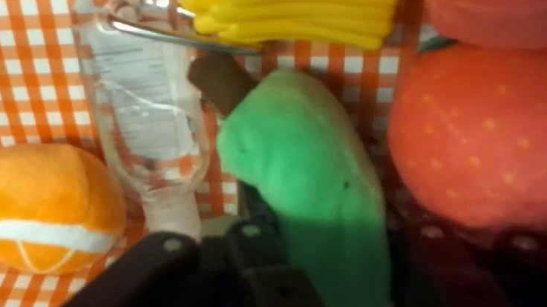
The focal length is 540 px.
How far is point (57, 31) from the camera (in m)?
0.188
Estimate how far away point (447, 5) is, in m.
0.121
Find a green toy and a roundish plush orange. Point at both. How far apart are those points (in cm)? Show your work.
Green toy: pixel (312, 146), depth ≈ 14.3 cm
Roundish plush orange: pixel (41, 202), depth ≈ 17.9 cm
Gap across the image ≈ 8.4 cm
Depth gap = 17.9 − 14.3 = 3.6 cm
Distance = √(gap across the image² + depth gap²) = √(8.4² + 3.6²) = 9.1 cm
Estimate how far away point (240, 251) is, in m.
0.118
